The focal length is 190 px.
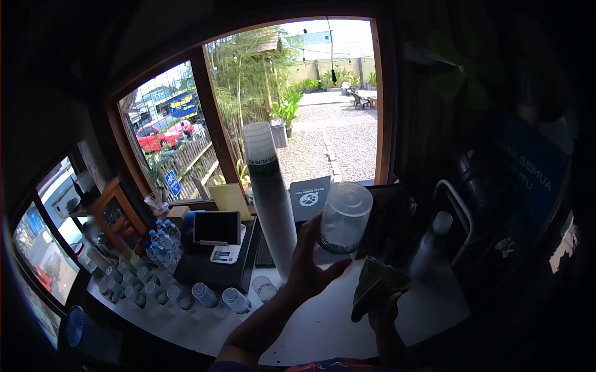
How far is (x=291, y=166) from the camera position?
382.5cm

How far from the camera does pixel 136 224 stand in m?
0.818

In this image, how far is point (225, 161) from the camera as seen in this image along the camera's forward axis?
0.902 meters

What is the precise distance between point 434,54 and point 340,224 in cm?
69.9

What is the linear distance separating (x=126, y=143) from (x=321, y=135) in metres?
4.613

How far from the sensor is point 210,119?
0.776 m

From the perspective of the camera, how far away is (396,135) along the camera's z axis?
0.704m

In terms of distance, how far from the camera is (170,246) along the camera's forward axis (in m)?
0.677

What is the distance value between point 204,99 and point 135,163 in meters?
0.661

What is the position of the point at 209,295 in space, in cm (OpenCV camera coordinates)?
(-29.7, 39.4, 52.4)

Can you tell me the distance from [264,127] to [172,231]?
713mm

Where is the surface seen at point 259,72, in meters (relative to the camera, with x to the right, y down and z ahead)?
(-0.839, -2.477, 3.811)

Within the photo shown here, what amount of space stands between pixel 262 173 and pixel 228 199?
22.17 inches

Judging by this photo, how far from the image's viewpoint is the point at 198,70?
2.125 feet

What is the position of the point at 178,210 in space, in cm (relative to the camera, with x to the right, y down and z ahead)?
(-60.7, 15.2, 84.1)

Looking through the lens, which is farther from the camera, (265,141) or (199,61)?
(199,61)

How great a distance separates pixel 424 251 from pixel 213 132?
98.3 centimetres

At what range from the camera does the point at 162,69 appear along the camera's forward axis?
65.5 centimetres

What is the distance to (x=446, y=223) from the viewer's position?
418 mm
